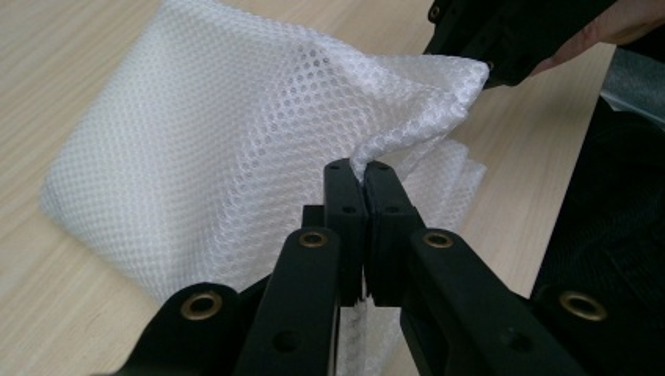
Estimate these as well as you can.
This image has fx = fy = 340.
How much further from the camera does pixel (253, 212) appear to be than pixel (432, 317) (inches)? Tell me briefly. Answer: by 3.1 in
Which is nearest the camera out of pixel (391, 91) and pixel (301, 289)? Answer in a sentence. Answer: Pixel (301, 289) is nearer.
what depth is pixel (488, 47) at
[inches] Answer in a sentence. Answer: Its depth is about 5.9 in.
I'm wondering how far pixel (488, 47) is from pixel (209, 79). [inches] Answer in a sentence. Answer: They're about 5.2 in apart.
Along the viewing direction, how far away is pixel (209, 79) (inches)? Tell me briefly. Answer: 6.7 in, roughly.
Work out how far pixel (234, 151) is from the camera's viewpoint. [inches] Answer in a sentence. Answer: It's 6.1 in away.
